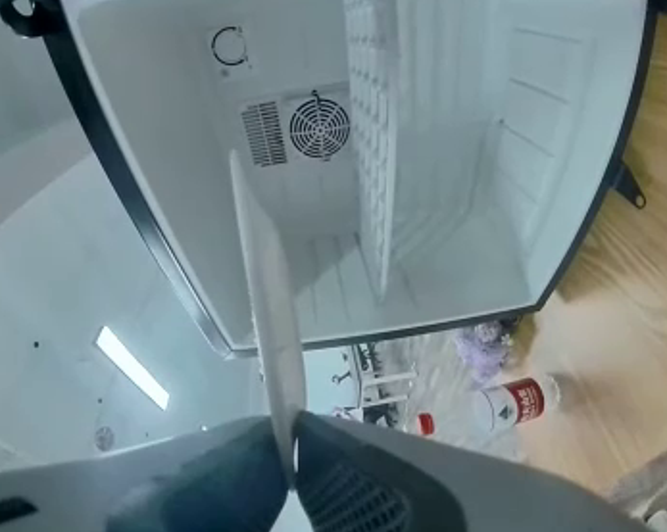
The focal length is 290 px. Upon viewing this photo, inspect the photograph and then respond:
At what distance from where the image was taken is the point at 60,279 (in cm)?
206.0

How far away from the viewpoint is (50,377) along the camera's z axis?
5.657ft

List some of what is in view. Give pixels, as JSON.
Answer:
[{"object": "plate", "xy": [266, 294]}]

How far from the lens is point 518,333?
1.516 ft

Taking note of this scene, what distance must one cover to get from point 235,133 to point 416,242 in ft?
0.988

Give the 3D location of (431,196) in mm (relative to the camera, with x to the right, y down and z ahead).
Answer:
(158, -111, 457)

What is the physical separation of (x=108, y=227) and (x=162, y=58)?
12.167 feet

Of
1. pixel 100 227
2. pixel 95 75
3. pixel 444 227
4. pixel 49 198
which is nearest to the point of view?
pixel 95 75

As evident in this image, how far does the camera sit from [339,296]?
384 millimetres

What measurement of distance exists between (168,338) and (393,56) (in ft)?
15.148

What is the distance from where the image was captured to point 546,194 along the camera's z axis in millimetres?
309

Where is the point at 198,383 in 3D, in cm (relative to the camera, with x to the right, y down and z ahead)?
(-230.5, 205.3, 447.0)

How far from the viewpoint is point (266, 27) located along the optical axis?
27.4 cm

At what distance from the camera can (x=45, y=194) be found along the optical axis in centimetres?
193.7

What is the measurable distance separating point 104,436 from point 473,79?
2583 millimetres

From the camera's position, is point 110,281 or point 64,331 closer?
point 64,331

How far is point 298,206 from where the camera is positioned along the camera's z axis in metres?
0.443

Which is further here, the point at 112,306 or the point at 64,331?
the point at 112,306
